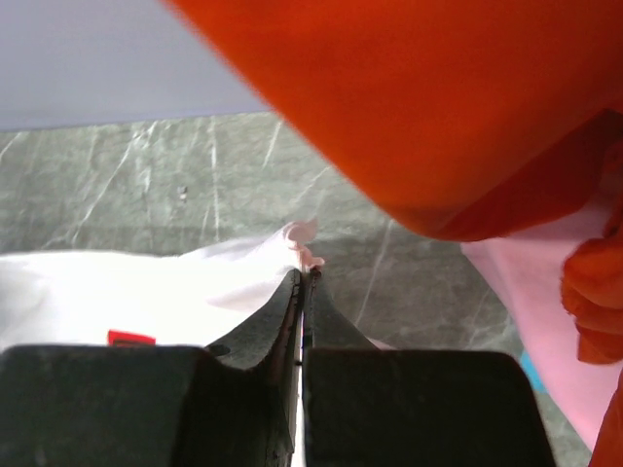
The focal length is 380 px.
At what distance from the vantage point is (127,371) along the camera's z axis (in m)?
0.033

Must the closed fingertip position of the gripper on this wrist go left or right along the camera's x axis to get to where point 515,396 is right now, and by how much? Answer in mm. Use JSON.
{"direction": "right", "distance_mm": 21}

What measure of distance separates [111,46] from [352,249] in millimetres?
265

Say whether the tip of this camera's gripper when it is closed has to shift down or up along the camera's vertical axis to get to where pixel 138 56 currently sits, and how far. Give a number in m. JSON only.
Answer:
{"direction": "up", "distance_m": 0.164}

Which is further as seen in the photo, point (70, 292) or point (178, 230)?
point (70, 292)

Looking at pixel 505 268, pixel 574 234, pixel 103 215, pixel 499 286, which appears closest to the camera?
pixel 574 234

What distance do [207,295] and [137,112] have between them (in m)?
0.241

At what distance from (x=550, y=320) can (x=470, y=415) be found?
0.259 metres

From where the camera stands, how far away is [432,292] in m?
0.334

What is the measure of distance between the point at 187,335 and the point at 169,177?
0.184 meters

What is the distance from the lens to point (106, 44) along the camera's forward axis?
0.302 meters

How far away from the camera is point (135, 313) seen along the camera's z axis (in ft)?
1.420

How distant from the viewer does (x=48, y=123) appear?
0.532 meters

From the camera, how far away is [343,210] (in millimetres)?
369

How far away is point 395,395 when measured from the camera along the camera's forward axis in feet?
0.103

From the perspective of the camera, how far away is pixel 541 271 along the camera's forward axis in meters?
0.246

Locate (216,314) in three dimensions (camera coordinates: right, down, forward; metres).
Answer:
(-0.103, 0.084, 0.385)

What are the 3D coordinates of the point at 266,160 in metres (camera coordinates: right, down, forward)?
(-0.056, -0.076, 0.404)

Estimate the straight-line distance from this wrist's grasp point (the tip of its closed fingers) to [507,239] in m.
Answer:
0.173

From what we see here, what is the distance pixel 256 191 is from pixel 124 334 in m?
0.229

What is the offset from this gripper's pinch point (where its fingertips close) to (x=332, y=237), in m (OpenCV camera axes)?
(0.018, -0.013, 0.222)

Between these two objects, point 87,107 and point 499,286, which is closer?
point 499,286

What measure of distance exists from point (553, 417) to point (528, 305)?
112mm

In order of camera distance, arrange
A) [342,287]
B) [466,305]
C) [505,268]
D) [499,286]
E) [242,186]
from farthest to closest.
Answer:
[242,186], [342,287], [466,305], [499,286], [505,268]

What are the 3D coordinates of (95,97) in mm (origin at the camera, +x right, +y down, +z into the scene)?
(-244, -146, 414)

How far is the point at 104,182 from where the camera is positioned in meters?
0.492
